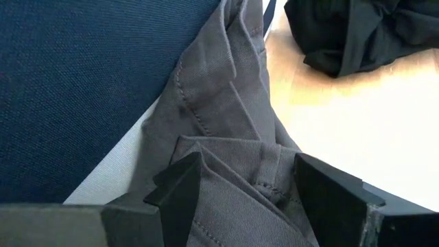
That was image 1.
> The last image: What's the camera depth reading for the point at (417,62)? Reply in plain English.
The range from the camera to the point at (417,62) is 26.1 centimeters.
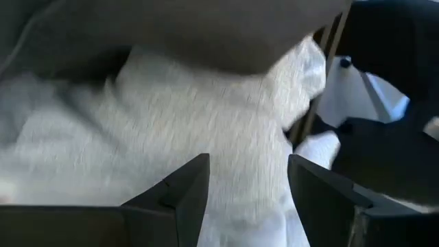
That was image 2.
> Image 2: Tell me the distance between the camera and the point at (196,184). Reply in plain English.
Seen from the camera, the point at (196,184) lies at a depth of 7.9 centimeters.
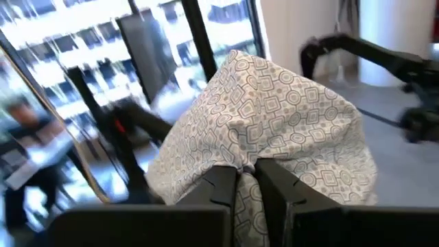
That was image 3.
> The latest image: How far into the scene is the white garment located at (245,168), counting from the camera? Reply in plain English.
From the lens, the white garment located at (245,168) is about 9.3 centimeters away.
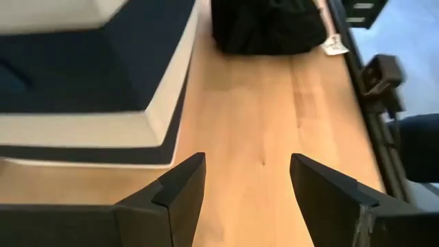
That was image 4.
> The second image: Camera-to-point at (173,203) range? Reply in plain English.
The camera's distance to the point at (173,203) comes out to 6.1 centimeters.
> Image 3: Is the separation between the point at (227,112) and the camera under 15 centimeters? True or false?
true
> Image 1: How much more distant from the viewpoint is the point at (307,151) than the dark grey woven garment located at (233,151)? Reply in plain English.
Subtracting the depth of the dark grey woven garment located at (233,151) from that of the point at (307,151) gives 12.1 centimeters.
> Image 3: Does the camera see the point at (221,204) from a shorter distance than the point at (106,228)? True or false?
false
